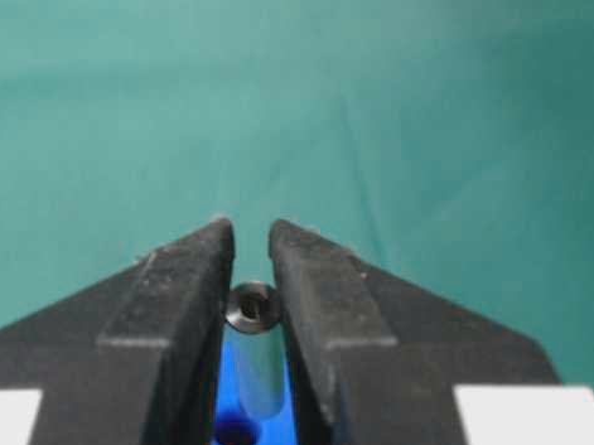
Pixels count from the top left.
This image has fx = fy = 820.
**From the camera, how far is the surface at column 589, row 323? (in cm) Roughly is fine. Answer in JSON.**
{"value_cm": 30}

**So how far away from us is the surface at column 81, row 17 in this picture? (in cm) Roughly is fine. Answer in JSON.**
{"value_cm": 36}

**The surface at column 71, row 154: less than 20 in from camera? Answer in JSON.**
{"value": true}

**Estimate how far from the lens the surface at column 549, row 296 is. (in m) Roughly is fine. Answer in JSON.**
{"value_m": 0.31}

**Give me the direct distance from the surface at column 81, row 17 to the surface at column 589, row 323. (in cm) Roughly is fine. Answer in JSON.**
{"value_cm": 24}

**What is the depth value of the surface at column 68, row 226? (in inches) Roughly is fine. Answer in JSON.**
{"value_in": 12}

